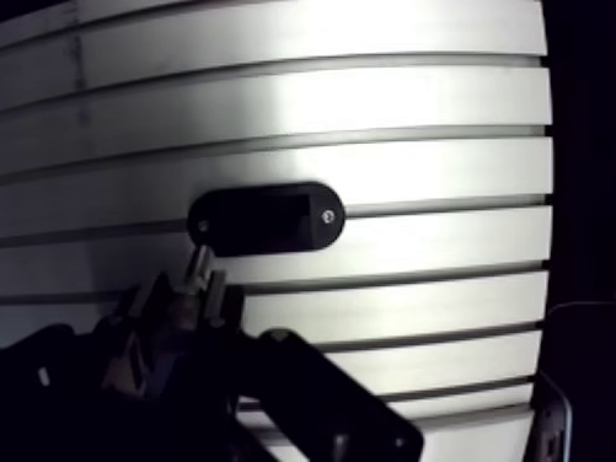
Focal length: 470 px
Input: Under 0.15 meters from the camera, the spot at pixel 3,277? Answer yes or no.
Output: No.
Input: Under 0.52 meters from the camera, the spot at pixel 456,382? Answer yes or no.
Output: Yes.
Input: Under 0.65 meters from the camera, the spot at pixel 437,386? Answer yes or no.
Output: Yes.
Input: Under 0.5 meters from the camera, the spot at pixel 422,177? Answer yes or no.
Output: Yes.
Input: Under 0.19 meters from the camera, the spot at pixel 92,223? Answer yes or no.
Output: No.
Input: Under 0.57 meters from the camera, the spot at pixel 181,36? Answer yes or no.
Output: Yes.
